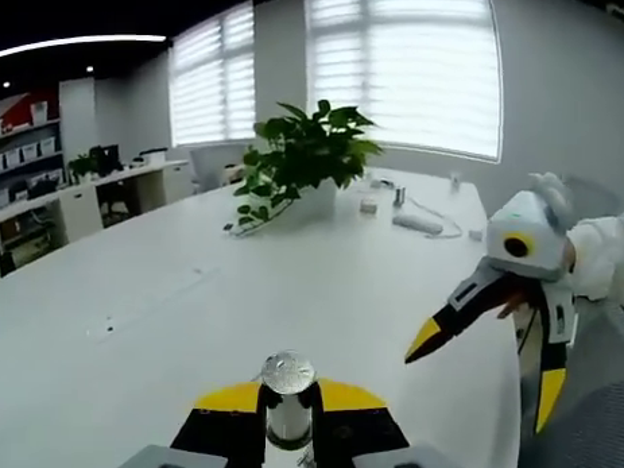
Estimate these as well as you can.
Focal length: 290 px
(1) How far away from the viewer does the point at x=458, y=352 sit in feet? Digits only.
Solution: 1
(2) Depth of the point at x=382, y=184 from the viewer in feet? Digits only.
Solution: 4
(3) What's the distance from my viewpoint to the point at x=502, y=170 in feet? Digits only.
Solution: 6
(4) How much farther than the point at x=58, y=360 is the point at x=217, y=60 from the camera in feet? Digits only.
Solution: 9
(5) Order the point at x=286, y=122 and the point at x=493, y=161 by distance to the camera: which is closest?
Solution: point at x=286, y=122
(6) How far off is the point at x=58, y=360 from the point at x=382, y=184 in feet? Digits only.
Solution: 4
